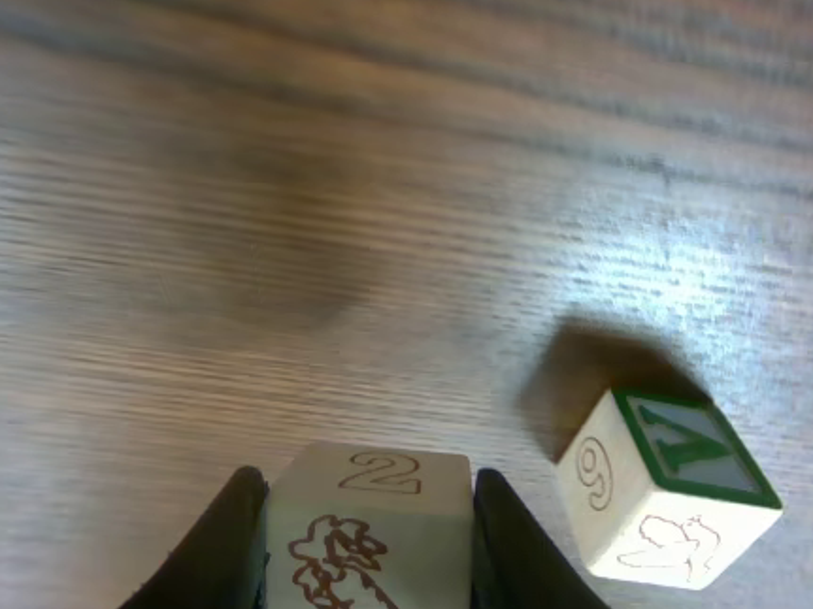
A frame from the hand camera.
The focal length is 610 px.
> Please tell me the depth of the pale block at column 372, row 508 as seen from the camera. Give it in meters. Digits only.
0.079
